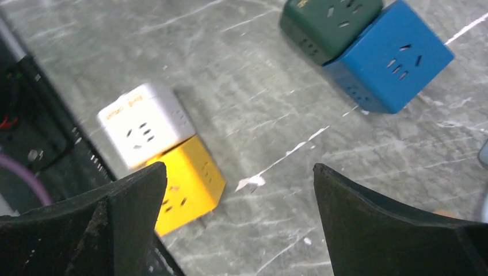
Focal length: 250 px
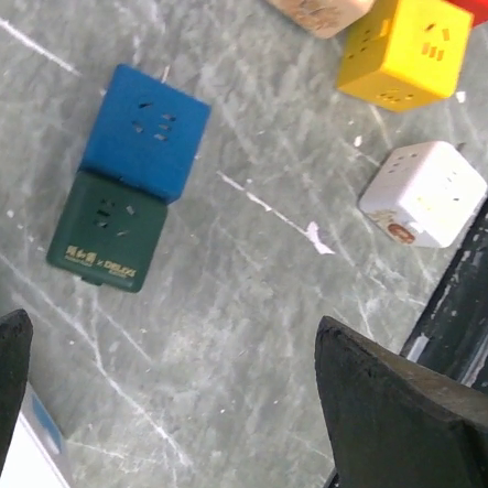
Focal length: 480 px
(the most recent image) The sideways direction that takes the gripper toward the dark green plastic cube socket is left.
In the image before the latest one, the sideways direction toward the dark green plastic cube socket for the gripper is right.
